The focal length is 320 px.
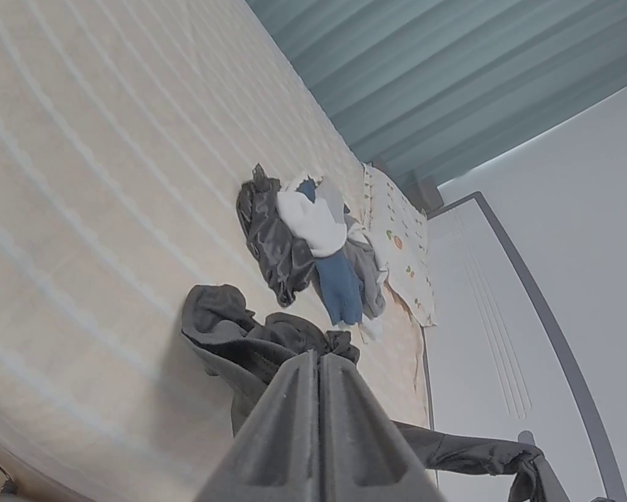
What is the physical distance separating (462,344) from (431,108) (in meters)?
1.272

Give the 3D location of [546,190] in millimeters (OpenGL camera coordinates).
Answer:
(1063, 241, -1221)

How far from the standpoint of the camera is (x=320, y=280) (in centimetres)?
66.3

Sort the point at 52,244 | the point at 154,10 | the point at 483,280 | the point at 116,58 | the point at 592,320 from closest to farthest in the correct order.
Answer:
1. the point at 52,244
2. the point at 116,58
3. the point at 154,10
4. the point at 592,320
5. the point at 483,280

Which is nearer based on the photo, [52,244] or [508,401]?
[52,244]

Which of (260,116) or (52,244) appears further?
(260,116)

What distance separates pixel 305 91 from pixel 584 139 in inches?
56.87

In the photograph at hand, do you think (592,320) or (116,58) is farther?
(592,320)

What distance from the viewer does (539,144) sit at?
1.474 metres

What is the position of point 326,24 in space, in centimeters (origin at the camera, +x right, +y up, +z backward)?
(6.4, 118.0, -139.1)

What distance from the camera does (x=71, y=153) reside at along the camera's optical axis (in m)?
0.316

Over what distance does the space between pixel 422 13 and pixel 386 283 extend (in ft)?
4.465

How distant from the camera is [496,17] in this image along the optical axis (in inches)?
47.56

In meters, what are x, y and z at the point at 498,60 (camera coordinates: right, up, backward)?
(1.008, 0.993, -1.345)

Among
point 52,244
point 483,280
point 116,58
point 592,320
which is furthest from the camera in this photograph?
point 483,280

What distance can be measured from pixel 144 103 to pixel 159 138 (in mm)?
71

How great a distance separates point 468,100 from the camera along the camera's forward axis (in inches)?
59.78

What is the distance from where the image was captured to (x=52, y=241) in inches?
10.77

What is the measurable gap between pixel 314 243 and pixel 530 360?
719 millimetres

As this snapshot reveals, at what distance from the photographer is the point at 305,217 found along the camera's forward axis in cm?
61.5

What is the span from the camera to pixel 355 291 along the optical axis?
0.684 m

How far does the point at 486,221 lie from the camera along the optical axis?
131.0 centimetres

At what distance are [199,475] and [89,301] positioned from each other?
226mm
